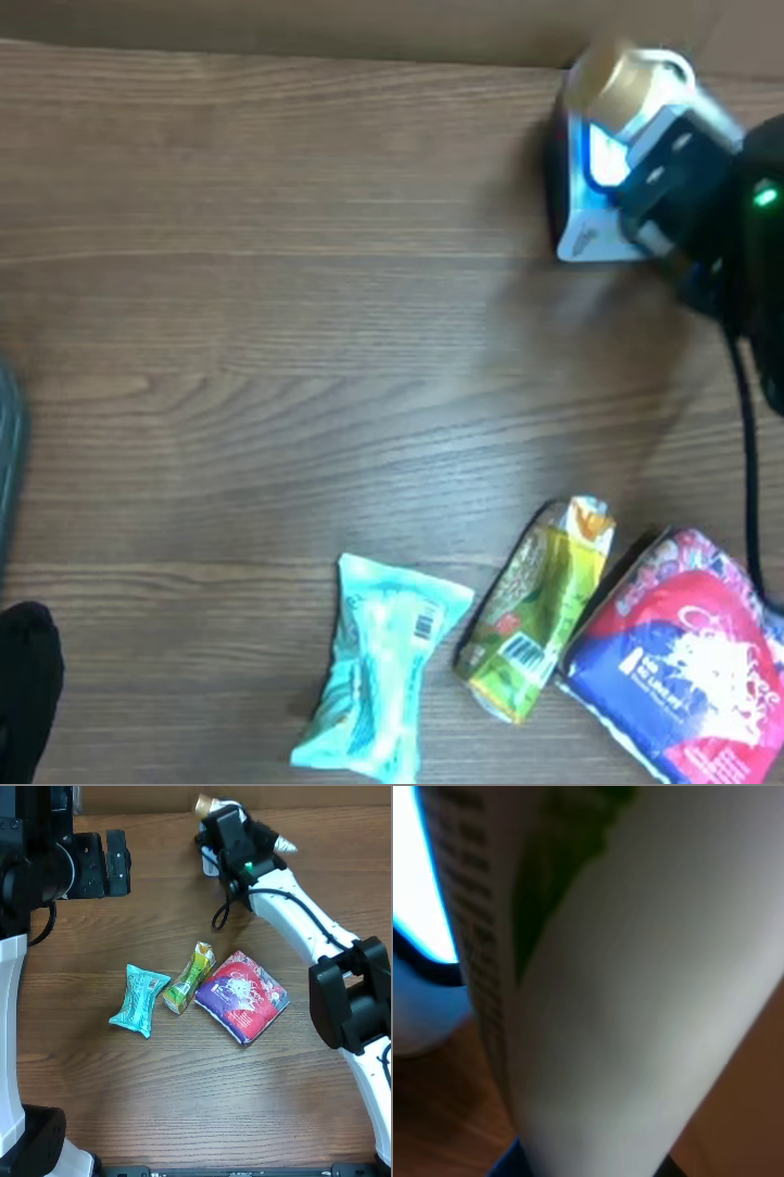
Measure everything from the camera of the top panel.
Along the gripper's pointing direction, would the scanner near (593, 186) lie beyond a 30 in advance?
no
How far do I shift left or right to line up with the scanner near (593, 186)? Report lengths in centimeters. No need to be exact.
11 cm to the right
